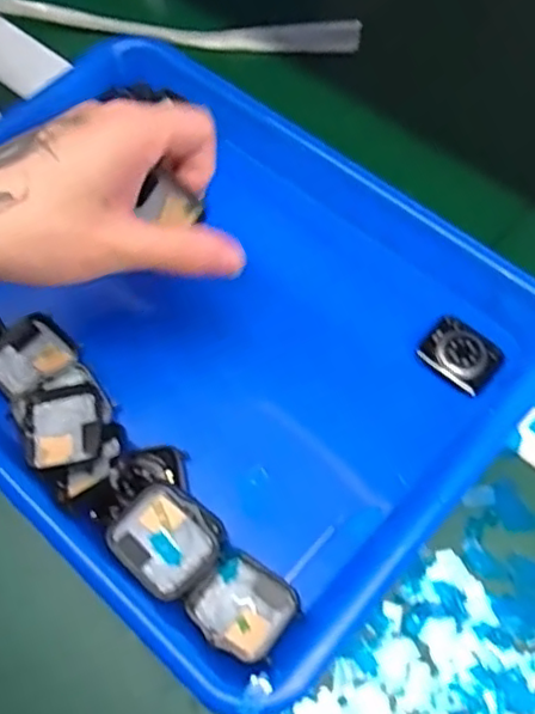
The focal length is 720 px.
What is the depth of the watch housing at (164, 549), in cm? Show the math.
Opposite edges: (130, 502), (203, 576)
Real size ≈ 4.6 cm
Size in the image = √((203 − 130)² + (576 − 502)²) = 104 px
Depth = focal length × real size / size in the image = 720 × 4.6 / 104 = 31.8 cm
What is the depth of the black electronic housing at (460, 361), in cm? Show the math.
Opposite edges: (429, 331), (492, 379)
Real size ≈ 4.0 cm
Size in the image = √((492 − 429)² + (379 − 331)²) = 79 px
Depth = focal length × real size / size in the image = 720 × 4.0 / 79 = 36.5 cm
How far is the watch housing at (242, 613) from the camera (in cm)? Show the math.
Opposite edges: (199, 582), (278, 640)
Real size ≈ 4.3 cm
Size in the image = √((278 − 199)² + (640 − 582)²) = 98 px
Depth = focal length × real size / size in the image = 720 × 4.3 / 98 = 31.6 cm
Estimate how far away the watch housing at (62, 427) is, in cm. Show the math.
Opposite edges: (65, 387), (65, 467)
Real size ≈ 3.9 cm
Size in the image = 467 − 387 = 80 px
Depth = focal length × real size / size in the image = 720 × 3.9 / 80 = 35.1 cm
